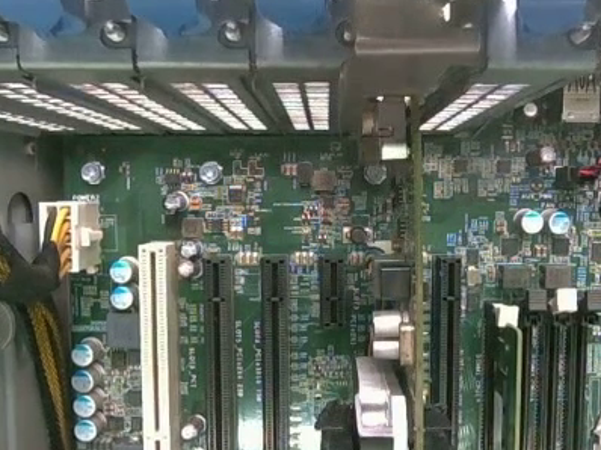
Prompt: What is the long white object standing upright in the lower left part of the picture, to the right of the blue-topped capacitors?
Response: It is a white expansion card slot.

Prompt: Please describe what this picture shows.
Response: The picture shows the inside of a computer case from above, with a green circuit board carrying expansion slots, capacitors and a plugged-in power cable, beneath a row of metal slot covers with ventilation holes.

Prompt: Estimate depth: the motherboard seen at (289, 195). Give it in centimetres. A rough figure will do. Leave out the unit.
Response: 22

